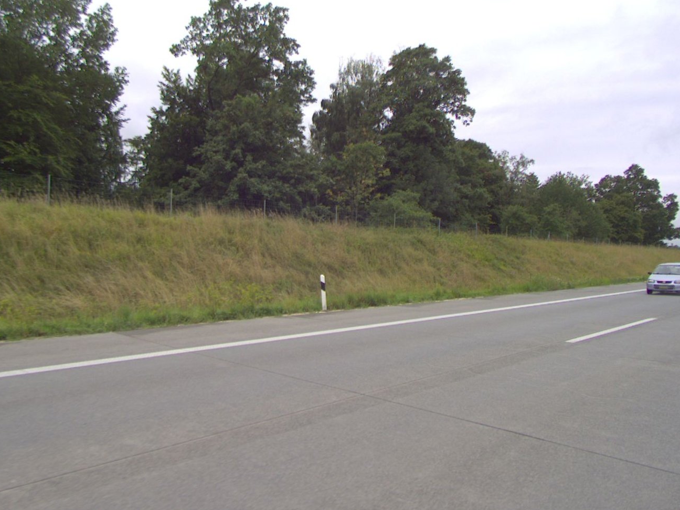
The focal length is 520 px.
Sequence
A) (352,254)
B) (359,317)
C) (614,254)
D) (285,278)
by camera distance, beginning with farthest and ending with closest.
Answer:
1. (614,254)
2. (352,254)
3. (285,278)
4. (359,317)

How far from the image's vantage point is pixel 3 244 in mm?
14320

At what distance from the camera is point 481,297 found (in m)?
21.0

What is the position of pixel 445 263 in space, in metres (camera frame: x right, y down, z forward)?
(5.98, 0.48, 30.97)

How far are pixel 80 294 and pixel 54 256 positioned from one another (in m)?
1.88

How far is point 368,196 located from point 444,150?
8099 mm

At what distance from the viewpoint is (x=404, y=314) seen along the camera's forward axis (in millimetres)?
14351

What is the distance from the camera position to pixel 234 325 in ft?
37.5

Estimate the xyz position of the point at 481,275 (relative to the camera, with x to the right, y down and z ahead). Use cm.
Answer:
(843, 115, 3241)

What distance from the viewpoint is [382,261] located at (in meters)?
26.8

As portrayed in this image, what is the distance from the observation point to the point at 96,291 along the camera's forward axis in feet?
47.5

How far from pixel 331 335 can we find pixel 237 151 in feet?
78.7

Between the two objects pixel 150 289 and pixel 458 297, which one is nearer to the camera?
pixel 150 289

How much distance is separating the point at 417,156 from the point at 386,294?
3148 centimetres

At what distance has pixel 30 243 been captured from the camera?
49.0 ft

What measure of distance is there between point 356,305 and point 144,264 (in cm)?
712

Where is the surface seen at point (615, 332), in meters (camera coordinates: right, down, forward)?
(5.59, 1.52, 11.36)

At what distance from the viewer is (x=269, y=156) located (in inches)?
1405

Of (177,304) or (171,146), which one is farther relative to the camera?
(171,146)

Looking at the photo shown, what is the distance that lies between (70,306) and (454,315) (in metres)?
10.5

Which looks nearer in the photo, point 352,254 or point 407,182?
point 352,254

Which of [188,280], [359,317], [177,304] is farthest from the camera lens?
[188,280]

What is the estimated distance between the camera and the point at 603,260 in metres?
51.0
